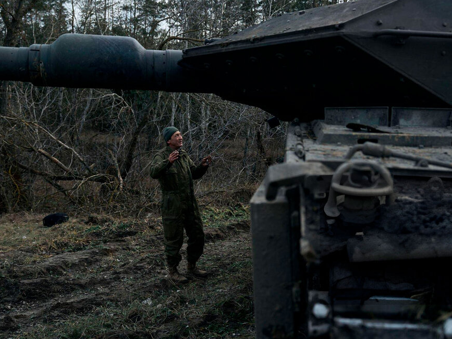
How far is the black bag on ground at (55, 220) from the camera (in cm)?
710.5
